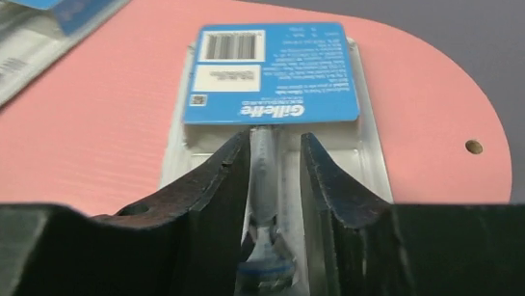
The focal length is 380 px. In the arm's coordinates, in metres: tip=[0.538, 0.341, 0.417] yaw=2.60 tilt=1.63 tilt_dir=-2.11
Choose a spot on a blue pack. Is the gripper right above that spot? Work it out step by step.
Blue pack: at (258, 74)
Where the gripper would land: (274, 161)
Gap right in the picture ≈ -0.008 m
Gap up in the picture ≈ 0.043 m
Picture right, in the arm's axes = (cos(yaw), sin(yaw)) = (cos(2.60), sin(2.60)) = (-0.857, 0.516)
Picture up, in the arm's axes = (-sin(yaw), cos(yaw)) = (-0.516, -0.857)
Move = gap right * picture right + gap up * picture up = -0.008 * (-0.857, 0.516) + 0.043 * (-0.516, -0.857) = (-0.015, -0.041) m
Target = tip + move = (0.538, 0.341) + (-0.015, -0.041) = (0.523, 0.300) m
Length of the move = sqrt((-0.015)^2 + (-0.041)^2) = 0.044 m
Lined up (within 0.02 m)? 0.044 >= 0.02, so no
